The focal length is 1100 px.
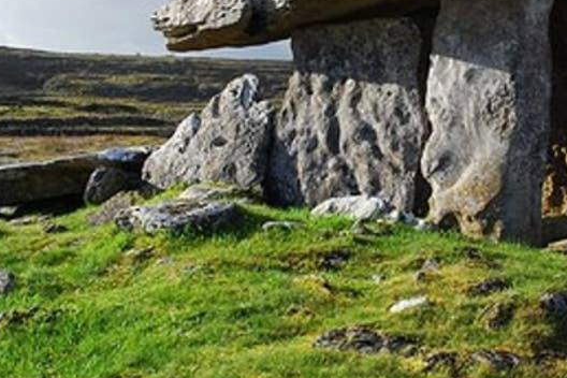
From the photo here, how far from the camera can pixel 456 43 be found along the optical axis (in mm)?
16247

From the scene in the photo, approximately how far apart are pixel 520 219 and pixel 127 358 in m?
6.92

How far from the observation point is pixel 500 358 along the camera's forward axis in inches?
364

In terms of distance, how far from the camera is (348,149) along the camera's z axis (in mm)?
18370

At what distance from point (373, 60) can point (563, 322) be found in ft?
30.0

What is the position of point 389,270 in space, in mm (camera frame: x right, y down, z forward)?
(1198, 916, 12424)

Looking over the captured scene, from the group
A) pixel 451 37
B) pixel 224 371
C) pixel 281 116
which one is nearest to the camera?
pixel 224 371

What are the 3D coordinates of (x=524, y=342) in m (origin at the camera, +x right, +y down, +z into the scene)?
(2.14, 1.36, 9.72)

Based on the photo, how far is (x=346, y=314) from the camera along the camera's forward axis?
10.8 meters

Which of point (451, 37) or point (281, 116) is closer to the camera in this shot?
point (451, 37)

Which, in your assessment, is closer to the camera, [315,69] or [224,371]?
[224,371]

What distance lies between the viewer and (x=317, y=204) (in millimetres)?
18305

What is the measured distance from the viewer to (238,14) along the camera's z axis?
18401 mm

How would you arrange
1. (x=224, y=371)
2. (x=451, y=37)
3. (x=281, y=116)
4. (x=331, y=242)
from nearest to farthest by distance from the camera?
1. (x=224, y=371)
2. (x=331, y=242)
3. (x=451, y=37)
4. (x=281, y=116)

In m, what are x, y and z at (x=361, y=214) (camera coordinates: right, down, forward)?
(1.12, 0.36, 15.75)

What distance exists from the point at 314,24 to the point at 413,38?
1967mm

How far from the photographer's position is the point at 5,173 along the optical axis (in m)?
20.2

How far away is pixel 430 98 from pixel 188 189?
4.35 m

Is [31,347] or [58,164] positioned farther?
[58,164]

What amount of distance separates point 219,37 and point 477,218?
6408 mm

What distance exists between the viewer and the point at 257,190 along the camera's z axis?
1851 cm

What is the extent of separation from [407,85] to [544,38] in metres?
2.94

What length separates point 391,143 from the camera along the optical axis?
17.8 m
